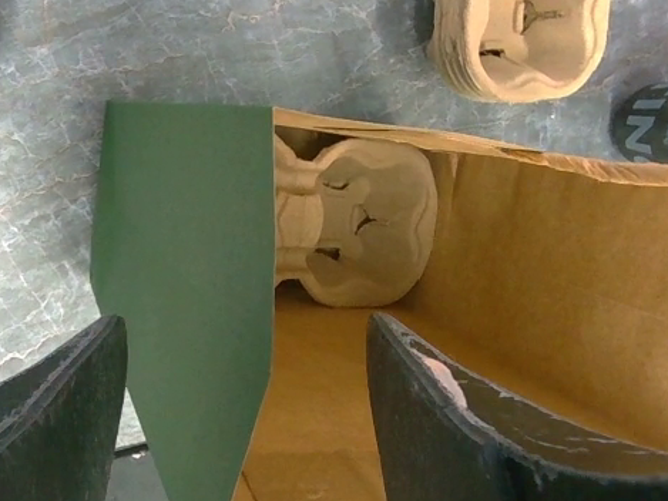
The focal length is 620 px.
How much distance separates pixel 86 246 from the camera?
0.363 metres

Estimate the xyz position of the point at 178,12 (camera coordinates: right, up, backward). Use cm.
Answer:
(-9.3, 14.2, -35.6)

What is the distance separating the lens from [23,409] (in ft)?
0.274

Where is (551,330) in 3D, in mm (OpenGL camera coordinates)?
(99, -37, -300)

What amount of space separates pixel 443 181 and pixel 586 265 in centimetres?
11.9

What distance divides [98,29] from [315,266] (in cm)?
19.6

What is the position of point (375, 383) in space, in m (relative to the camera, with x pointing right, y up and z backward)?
(0.009, -0.030, -0.140)

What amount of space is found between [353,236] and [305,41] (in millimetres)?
130

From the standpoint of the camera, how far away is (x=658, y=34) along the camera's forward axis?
0.533m

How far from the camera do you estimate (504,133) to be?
48.7cm

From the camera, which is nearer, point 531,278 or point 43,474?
point 43,474

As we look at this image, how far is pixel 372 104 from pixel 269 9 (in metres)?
0.096

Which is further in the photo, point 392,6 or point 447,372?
point 392,6

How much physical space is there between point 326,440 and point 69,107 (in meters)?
0.239

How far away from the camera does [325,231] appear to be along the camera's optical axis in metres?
0.405

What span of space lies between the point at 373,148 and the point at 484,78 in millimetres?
75

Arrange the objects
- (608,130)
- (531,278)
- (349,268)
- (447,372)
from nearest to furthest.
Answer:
(447,372) < (531,278) < (349,268) < (608,130)

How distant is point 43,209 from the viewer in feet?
1.137

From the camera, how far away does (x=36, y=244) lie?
0.349 m

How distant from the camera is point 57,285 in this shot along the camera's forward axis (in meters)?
0.361

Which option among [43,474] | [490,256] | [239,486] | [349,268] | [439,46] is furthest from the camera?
[349,268]

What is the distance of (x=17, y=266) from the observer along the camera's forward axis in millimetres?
347

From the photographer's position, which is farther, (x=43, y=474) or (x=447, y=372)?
(x=447, y=372)
